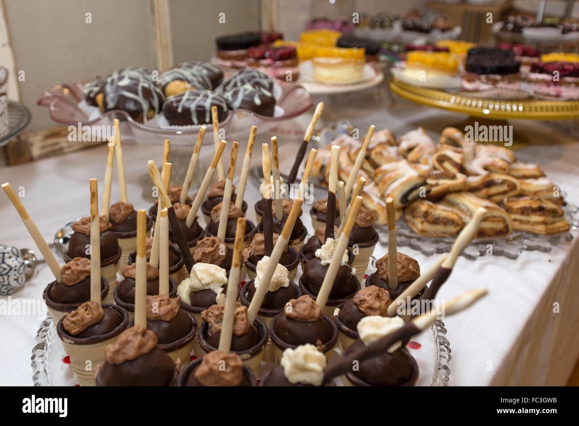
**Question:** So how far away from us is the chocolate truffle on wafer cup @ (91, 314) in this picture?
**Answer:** About 56.5 cm.

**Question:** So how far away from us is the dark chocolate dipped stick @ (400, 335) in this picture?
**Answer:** About 49.5 cm.

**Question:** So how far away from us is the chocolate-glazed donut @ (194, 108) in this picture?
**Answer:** About 86.6 cm.

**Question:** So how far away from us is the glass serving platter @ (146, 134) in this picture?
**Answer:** About 83.3 cm.

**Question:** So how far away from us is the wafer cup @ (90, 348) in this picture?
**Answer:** About 56.2 cm.

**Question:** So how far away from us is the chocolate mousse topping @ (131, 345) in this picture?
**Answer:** About 52.5 cm.

